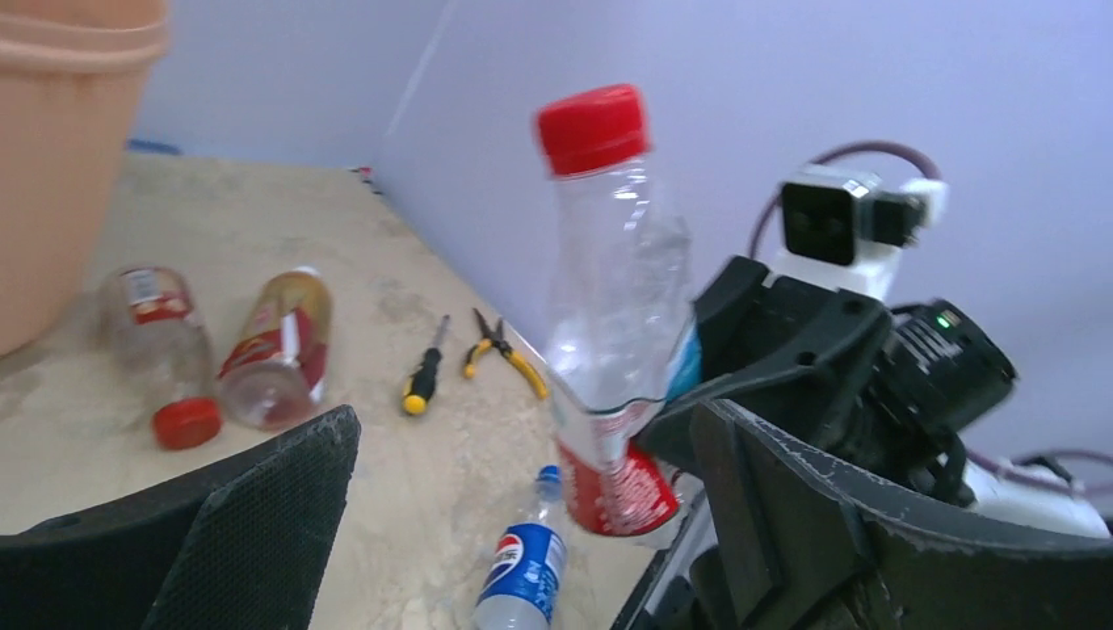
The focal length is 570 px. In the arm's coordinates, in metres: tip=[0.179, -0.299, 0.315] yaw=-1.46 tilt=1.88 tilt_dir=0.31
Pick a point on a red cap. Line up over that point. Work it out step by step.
Red cap: at (592, 137)
Where the gripper would land: below the image
Gap right in the image ≈ -0.018 m
Gap up in the image ≈ 0.042 m
Image right, in the arm's axes = (cos(yaw), sin(yaw)) = (cos(-1.46), sin(-1.46)) = (0.111, -0.994)
Image up, in the arm's axes = (-sin(yaw), cos(yaw)) = (0.994, 0.111)
Move = gap right · image right + gap up · image up = -0.018 · (0.111, -0.994) + 0.042 · (0.994, 0.111) = (0.040, 0.023) m
Target = tip + move = (0.179, -0.299) + (0.040, 0.023) = (0.219, -0.276) m
Length of the move = √(0.040² + 0.023²) = 0.046 m
Lined up before the move (within 0.02 m)? 0.046 ≥ 0.02, so no
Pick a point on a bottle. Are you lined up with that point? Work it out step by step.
Bottle: at (516, 603)
Where the gripper would land: below the image
Gap right in the image ≈ 0.118 m
Gap up in the image ≈ 0.140 m
Image right, in the arm's axes = (cos(yaw), sin(yaw)) = (cos(-1.46), sin(-1.46)) = (0.111, -0.994)
Image up, in the arm's axes = (-sin(yaw), cos(yaw)) = (0.994, 0.111)
Move = gap right · image right + gap up · image up = 0.118 · (0.111, -0.994) + 0.140 · (0.994, 0.111) = (0.152, -0.102) m
Target = tip + move = (0.179, -0.299) + (0.152, -0.102) = (0.331, -0.401) m
Length of the move = √(0.152² + (-0.102)²) = 0.183 m
Lined up (within 0.02 m)? 0.183 ≥ 0.02, so no
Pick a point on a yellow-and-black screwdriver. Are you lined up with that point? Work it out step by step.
Yellow-and-black screwdriver: at (419, 390)
Where the gripper would land: below the image
Gap right in the image ≈ 0.003 m
Gap up in the image ≈ 0.338 m
Image right, in the arm's axes = (cos(yaw), sin(yaw)) = (cos(-1.46), sin(-1.46)) = (0.111, -0.994)
Image up, in the arm's axes = (-sin(yaw), cos(yaw)) = (0.994, 0.111)
Move = gap right · image right + gap up · image up = 0.003 · (0.111, -0.994) + 0.338 · (0.994, 0.111) = (0.336, 0.035) m
Target = tip + move = (0.179, -0.299) + (0.336, 0.035) = (0.515, -0.264) m
Length of the move = √(0.336² + 0.035²) = 0.338 m
Lined up (within 0.02 m)? 0.338 ≥ 0.02, so no
